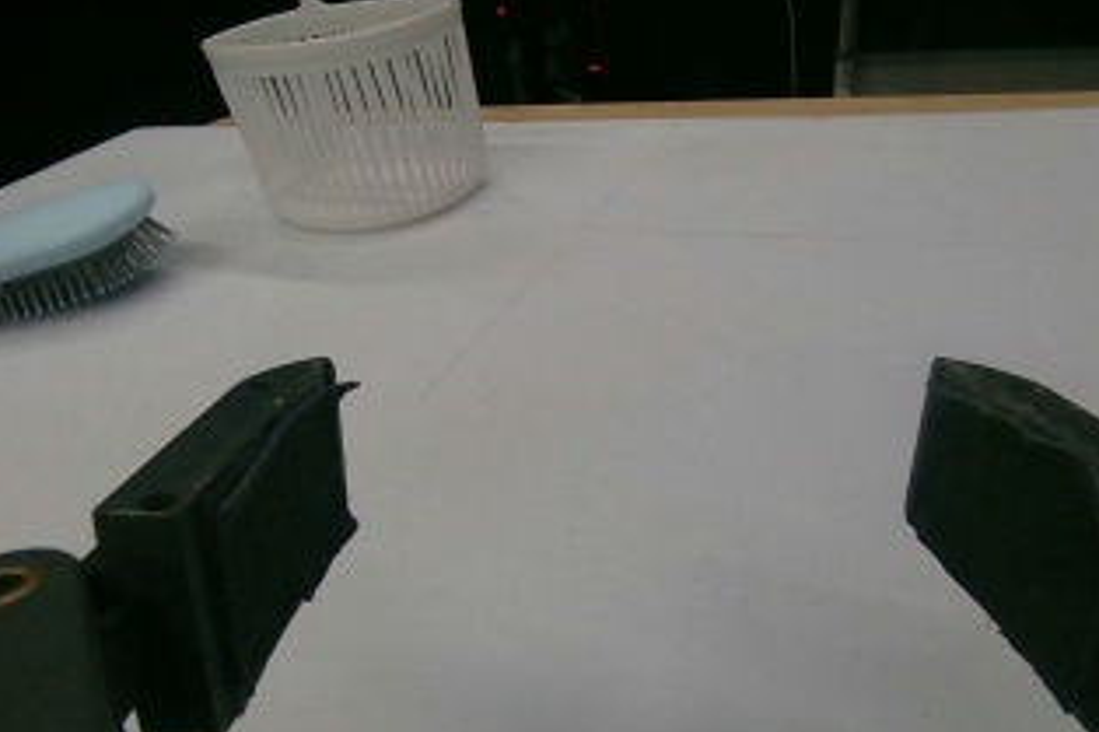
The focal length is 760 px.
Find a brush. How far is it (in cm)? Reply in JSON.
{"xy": [40, 264], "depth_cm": 34.1}
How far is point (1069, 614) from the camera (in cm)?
7.4
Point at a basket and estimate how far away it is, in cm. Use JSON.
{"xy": [341, 75], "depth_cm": 33.5}
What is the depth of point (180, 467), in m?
0.07
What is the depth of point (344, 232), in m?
0.39
